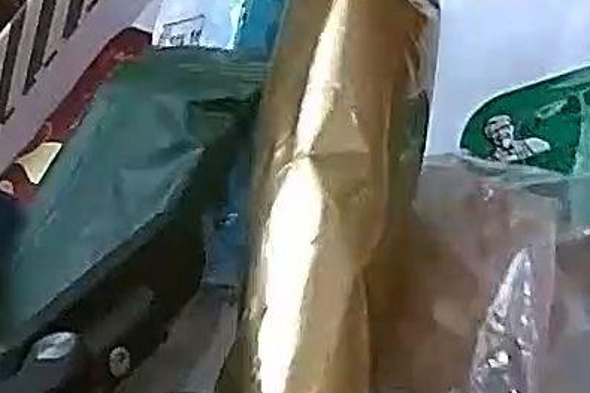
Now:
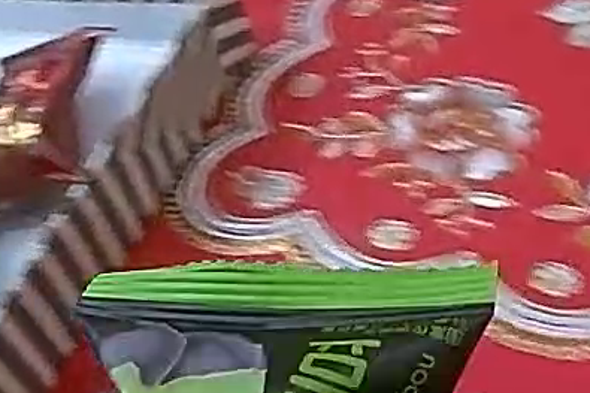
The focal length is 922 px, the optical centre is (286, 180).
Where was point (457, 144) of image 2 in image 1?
out of view
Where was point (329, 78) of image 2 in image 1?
out of view
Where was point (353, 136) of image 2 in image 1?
out of view
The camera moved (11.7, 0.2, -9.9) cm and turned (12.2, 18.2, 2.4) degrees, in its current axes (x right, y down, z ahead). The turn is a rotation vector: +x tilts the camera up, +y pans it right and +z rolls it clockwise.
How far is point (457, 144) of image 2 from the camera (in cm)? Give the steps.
In image 1: out of view, so can't triangulate
Depth by eye: about 28.3 cm
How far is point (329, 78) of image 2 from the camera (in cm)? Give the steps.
In image 1: out of view, so can't triangulate
Depth by eye: about 32.1 cm
